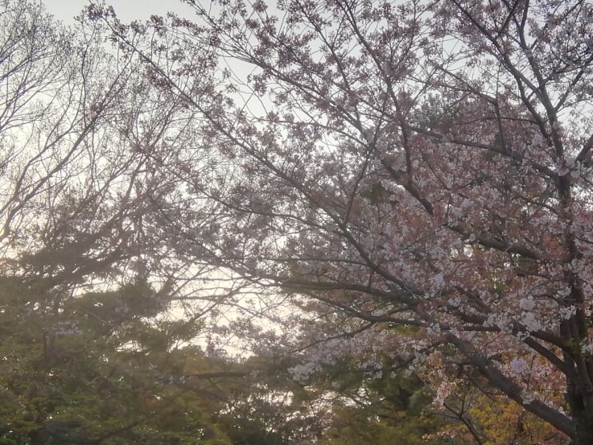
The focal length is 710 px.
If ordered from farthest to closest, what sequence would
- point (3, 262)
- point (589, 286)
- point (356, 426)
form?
1. point (356, 426)
2. point (3, 262)
3. point (589, 286)

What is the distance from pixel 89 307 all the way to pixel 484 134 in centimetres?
785

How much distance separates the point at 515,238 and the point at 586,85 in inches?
76.7

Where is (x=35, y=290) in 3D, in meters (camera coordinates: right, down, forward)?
(-4.20, 1.10, 11.69)

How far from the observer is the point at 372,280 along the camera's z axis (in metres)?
7.25

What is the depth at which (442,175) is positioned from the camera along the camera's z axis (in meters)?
7.84

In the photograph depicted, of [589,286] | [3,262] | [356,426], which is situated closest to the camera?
[589,286]

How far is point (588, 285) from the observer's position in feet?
22.6

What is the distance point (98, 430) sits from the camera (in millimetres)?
12030

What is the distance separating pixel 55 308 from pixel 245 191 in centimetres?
586

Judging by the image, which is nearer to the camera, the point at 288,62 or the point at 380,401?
the point at 288,62

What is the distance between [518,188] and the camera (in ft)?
26.1

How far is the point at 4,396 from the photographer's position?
30.3 ft

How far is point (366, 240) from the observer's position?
7.17 meters

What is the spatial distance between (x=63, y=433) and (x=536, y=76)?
902 centimetres

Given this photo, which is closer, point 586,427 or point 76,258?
point 586,427

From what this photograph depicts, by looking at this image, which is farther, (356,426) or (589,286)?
(356,426)

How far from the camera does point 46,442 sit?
11.8m

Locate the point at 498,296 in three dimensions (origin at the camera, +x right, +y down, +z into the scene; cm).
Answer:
(216, 79, 747)

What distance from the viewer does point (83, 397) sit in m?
11.9

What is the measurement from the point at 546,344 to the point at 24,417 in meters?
7.71

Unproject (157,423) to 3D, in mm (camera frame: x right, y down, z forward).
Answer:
(-2949, 4273, 15054)

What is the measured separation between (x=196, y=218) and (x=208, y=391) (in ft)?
22.6
